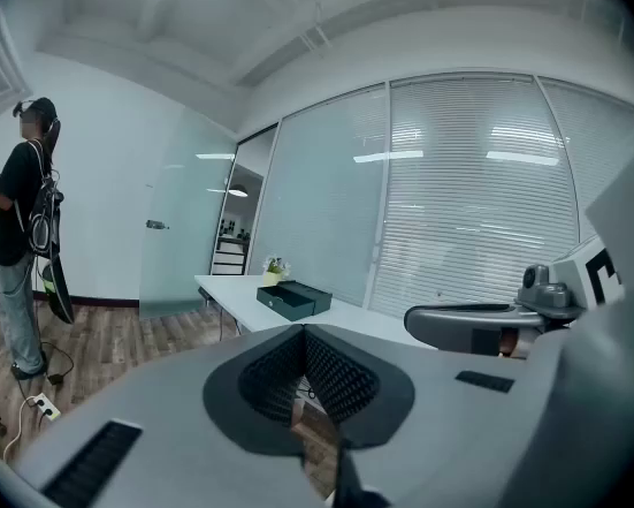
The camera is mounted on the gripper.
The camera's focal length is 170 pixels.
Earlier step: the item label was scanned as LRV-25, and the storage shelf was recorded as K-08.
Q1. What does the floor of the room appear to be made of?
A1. Wood or wood-effect planks

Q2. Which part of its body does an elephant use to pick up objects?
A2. Its trunk

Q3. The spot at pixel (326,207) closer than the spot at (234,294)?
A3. no

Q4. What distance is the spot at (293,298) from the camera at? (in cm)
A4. 82.1 cm

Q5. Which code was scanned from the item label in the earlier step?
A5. The item label was scanned as LRV-25.

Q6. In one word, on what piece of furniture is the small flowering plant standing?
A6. Table

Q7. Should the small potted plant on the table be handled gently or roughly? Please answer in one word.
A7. Gently

